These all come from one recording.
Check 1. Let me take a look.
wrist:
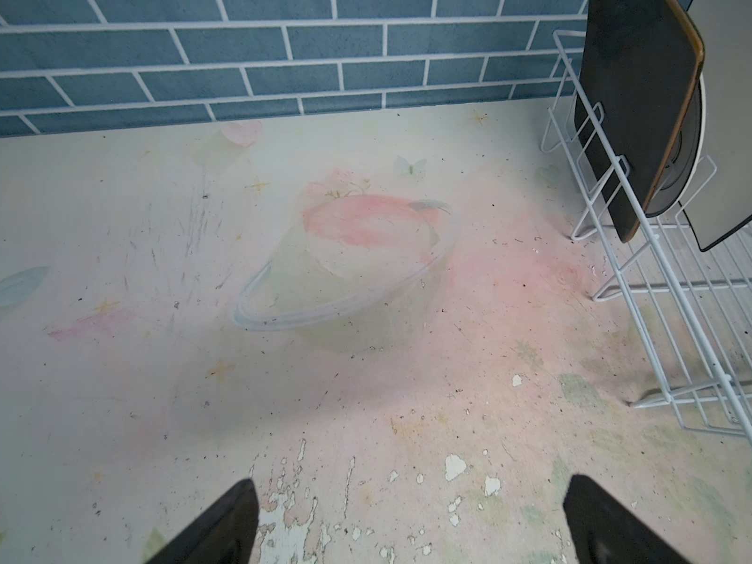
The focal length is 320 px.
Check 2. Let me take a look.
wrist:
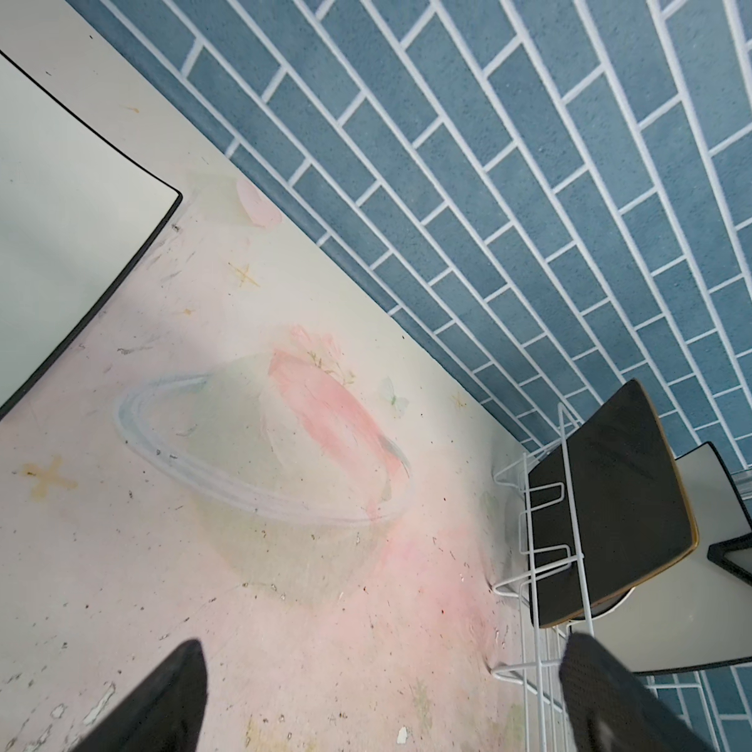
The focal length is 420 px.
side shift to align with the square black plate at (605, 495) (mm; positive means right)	228
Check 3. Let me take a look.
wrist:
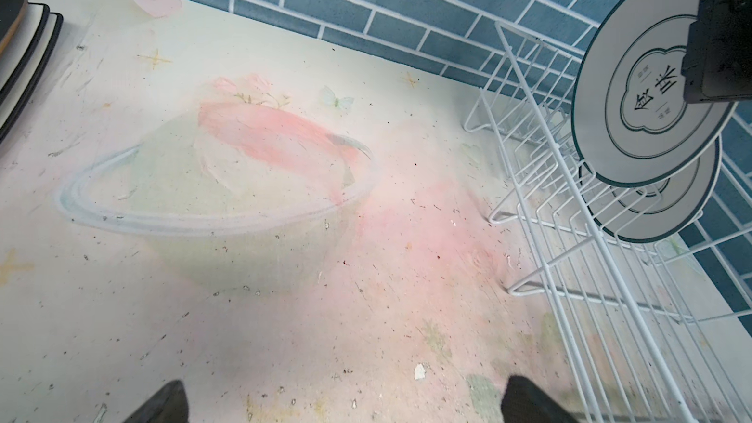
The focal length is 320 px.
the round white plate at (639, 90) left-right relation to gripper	right
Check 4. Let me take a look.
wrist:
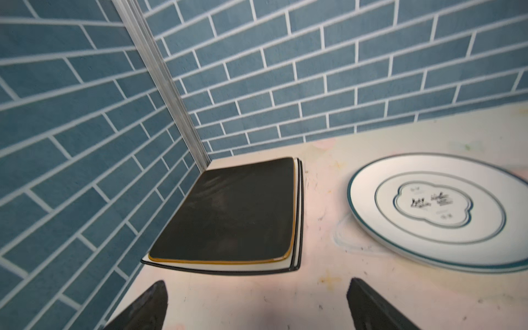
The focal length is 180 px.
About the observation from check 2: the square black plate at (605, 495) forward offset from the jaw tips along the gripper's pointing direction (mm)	280
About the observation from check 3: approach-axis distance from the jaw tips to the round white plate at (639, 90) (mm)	242
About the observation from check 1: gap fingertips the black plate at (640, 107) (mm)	339
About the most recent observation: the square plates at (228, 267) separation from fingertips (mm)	133
